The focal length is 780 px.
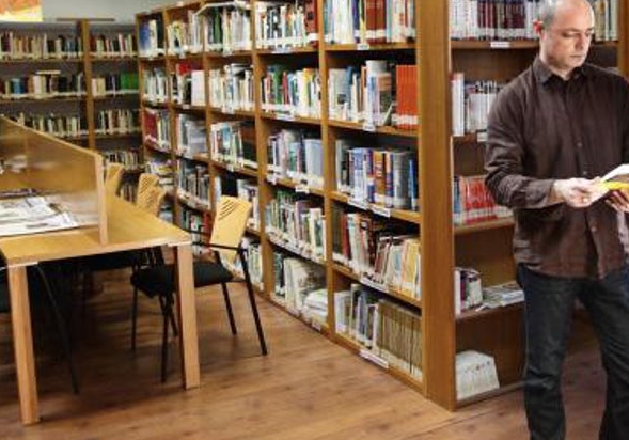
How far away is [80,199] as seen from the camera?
14.9 feet

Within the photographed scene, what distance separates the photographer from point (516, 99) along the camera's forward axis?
277 cm

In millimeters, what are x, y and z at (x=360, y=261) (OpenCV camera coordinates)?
(265, 229, 4472)

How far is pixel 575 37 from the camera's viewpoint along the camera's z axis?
2565 millimetres

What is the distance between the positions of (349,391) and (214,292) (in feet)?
7.29

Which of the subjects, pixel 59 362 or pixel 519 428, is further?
pixel 59 362

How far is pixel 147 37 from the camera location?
8407mm

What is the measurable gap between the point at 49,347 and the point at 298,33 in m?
2.49

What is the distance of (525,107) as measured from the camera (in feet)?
9.02

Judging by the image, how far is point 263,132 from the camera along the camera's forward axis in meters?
5.47

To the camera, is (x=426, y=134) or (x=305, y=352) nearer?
(x=426, y=134)

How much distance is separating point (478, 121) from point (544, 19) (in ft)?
3.78

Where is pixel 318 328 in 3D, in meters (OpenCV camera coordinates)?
(0.03, 0.69, 5.08)

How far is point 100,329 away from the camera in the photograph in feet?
17.5

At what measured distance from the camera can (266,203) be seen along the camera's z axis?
5.57 meters

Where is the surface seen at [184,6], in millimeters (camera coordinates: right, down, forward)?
(-1200, -1975, 7224)

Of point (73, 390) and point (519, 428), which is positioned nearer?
point (519, 428)

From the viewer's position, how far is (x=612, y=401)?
9.56ft

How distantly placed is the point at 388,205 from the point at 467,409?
1.10 meters

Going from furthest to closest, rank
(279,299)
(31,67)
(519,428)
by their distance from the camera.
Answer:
(31,67), (279,299), (519,428)

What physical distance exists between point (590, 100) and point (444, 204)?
1.09 metres

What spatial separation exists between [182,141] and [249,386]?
3704 millimetres

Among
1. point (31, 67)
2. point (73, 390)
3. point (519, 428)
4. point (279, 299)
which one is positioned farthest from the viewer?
point (31, 67)
